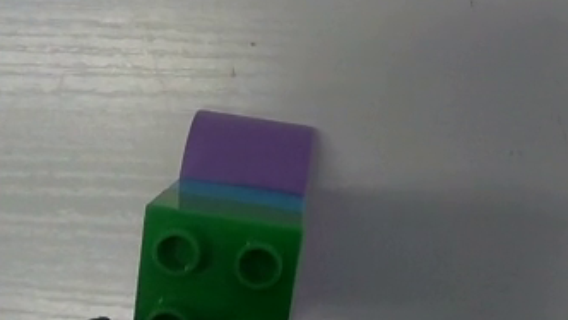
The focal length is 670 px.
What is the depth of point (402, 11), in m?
0.168
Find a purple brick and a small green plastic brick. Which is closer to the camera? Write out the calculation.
Purple brick: pixel (245, 151), depth ≈ 17.0 cm
Small green plastic brick: pixel (218, 257), depth ≈ 13.0 cm
Comparison: 13.0 < 17.0
Closer: small green plastic brick
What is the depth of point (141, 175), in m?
0.185
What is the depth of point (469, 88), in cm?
17.1
